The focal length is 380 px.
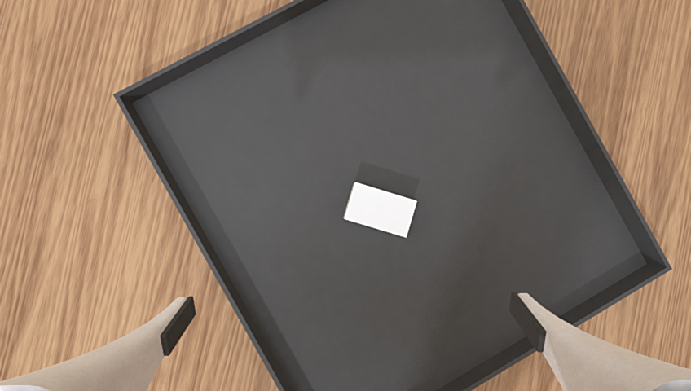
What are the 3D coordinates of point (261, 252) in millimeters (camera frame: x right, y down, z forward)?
(-42, 28, 189)

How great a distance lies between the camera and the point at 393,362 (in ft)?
0.626

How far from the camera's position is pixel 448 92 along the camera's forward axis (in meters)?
0.195

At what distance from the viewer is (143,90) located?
7.14 inches

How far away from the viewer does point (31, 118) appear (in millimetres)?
187

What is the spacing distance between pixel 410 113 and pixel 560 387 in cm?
16.2

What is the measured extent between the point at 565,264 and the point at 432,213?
7.4 centimetres

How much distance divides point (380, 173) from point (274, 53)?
0.264ft

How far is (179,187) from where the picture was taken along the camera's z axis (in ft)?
0.614

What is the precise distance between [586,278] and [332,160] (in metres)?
0.144

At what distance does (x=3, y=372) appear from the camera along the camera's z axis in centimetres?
18.4

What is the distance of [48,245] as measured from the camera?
0.186 meters

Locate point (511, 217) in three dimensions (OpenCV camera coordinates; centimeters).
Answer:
(8.5, 1.1, 19.6)

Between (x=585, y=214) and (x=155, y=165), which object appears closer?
(x=155, y=165)

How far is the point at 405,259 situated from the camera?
7.57 inches
